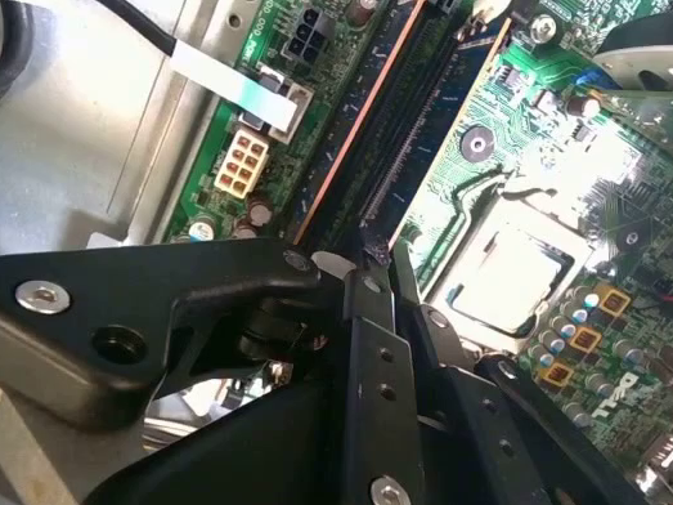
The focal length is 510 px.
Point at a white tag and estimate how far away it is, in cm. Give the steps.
Location: (216, 76)
Edges: (174, 54), (291, 118)
Size in pixels = √((291 - 174)² + (118 - 54)²) = 133 px
True size ≈ 3.7 cm
Distance = focal length × true size / size in pixels = 510 × 3.7 / 133 = 14.2 cm
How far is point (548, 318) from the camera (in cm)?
19.9
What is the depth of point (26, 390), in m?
0.065
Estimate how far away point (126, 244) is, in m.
0.180
